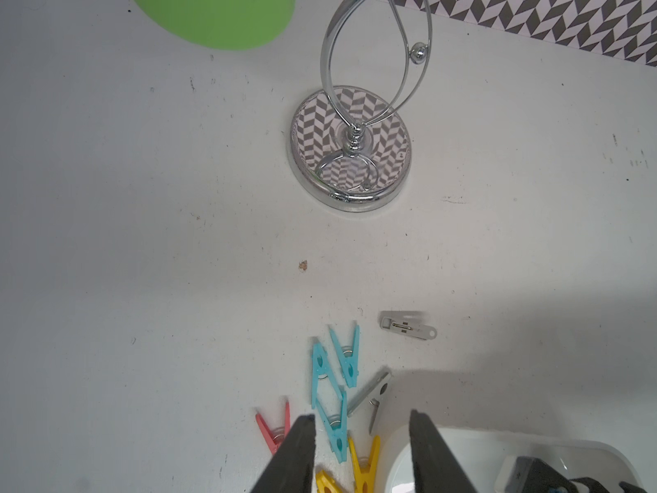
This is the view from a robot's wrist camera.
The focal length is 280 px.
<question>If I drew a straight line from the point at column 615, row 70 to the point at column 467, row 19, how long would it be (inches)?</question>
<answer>11.9</answer>
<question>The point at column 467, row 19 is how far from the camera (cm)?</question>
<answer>45.3</answer>
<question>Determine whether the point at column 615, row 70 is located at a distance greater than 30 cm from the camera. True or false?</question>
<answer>true</answer>
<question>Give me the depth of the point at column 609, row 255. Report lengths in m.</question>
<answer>0.372</answer>
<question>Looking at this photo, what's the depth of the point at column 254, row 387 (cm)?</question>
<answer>26.3</answer>
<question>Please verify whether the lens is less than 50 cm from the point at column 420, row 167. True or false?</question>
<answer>true</answer>
